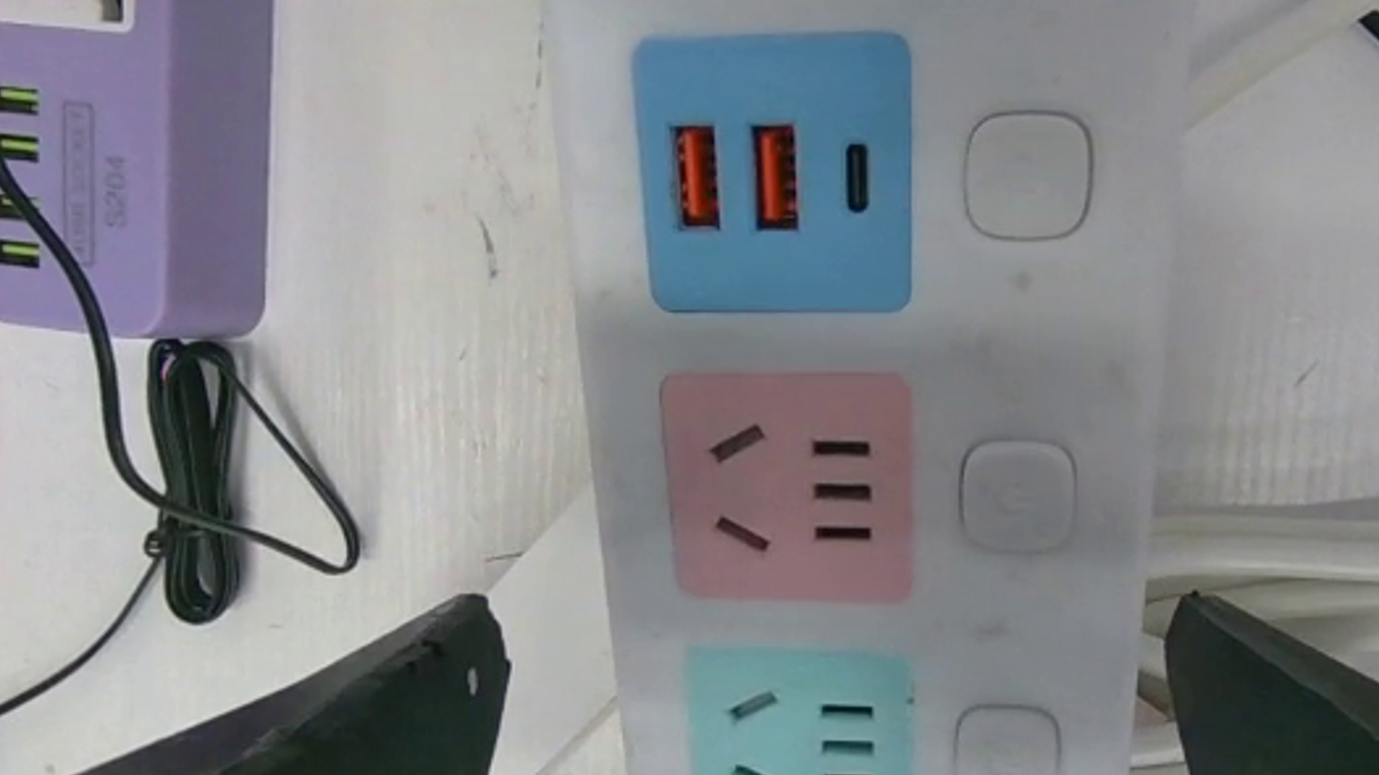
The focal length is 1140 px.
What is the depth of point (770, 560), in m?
0.161
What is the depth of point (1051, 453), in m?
0.150
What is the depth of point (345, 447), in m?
0.262
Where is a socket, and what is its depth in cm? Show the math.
Pixel: (789, 463)
Opposite edges: (671, 488), (910, 488)
Size in the image = 910 - 671 = 239 px
True size: about 3.3 cm
Distance from the camera = focal length * true size / size in the image = 1140 * 3.3 / 239 = 15.7 cm
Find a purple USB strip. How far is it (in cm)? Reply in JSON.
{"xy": [148, 127], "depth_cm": 22.5}
